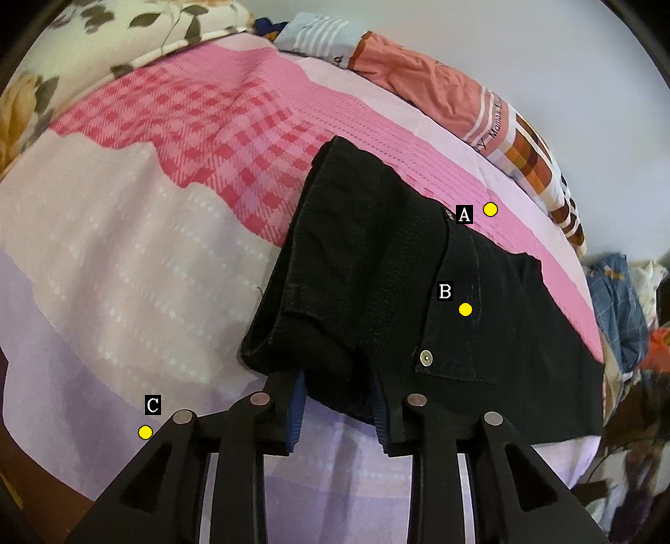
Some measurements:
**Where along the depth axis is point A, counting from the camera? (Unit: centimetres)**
The distance between the lens and point A is 32.8 cm.

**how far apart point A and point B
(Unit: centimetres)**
distance from point A to point B is roughly 24.6 cm

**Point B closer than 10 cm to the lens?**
No.

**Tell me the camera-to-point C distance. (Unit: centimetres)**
From the lens, point C is about 8.5 cm away.

